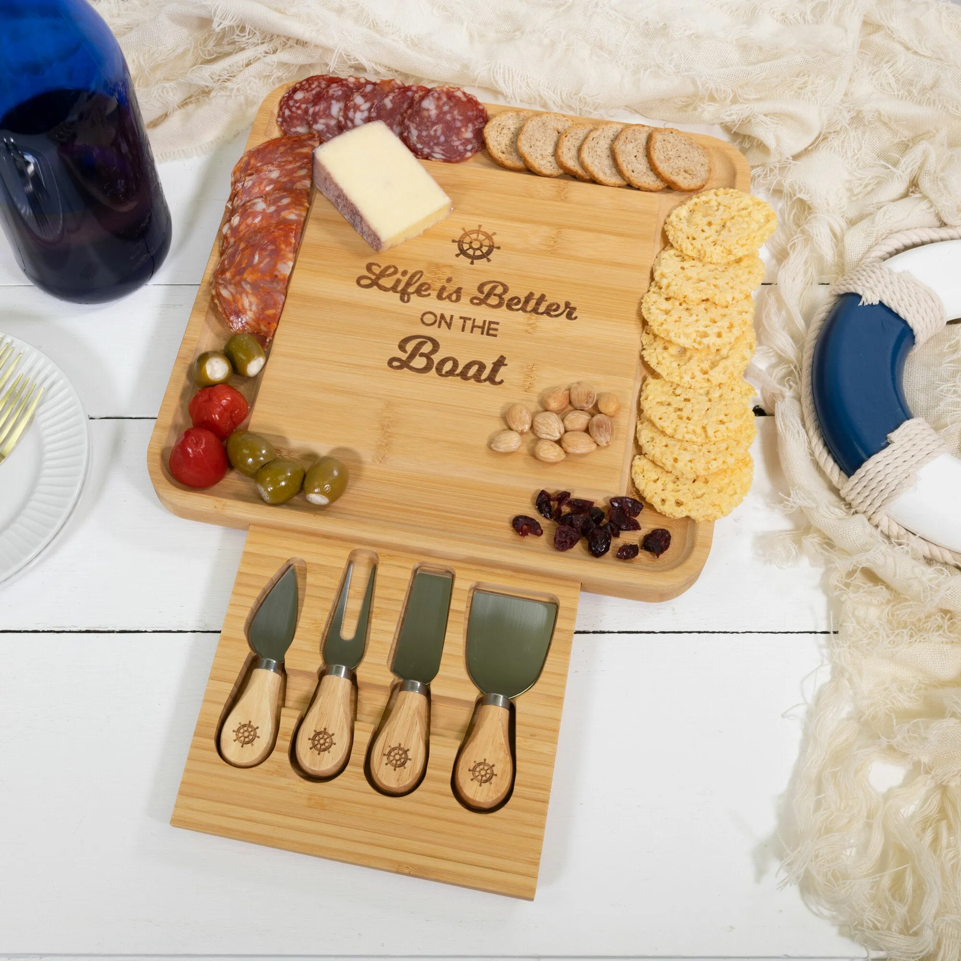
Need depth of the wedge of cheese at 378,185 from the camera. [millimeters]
835 mm
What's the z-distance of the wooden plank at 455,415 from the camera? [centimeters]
80.0 cm
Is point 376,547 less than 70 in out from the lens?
yes
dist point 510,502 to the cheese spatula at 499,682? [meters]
0.112 m
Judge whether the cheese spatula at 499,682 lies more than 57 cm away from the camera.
yes
